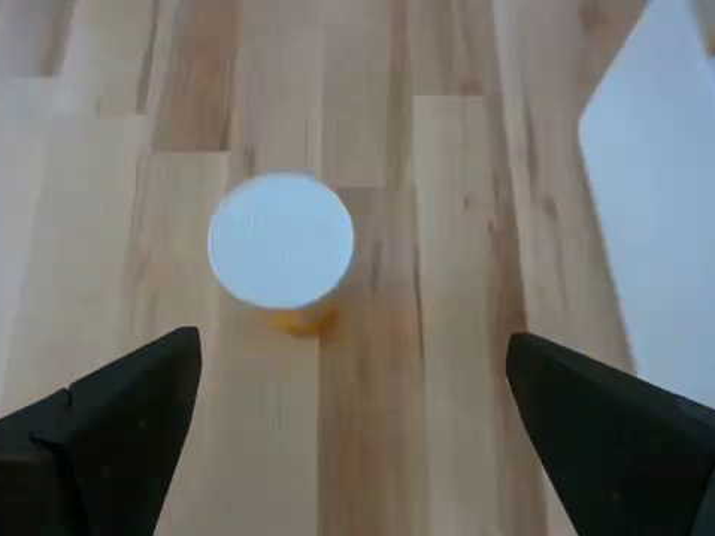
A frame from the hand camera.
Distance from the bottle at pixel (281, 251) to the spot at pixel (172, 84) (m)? My estimate is 0.145m.
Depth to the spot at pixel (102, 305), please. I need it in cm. The depth is 20.3cm.
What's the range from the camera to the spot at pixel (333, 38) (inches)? It's 9.8in away.
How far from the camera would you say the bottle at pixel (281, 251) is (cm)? Approximately 14.6cm.
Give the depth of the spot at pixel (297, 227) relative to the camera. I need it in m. It's about 0.148m away.
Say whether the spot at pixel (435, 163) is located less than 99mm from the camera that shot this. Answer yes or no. No.
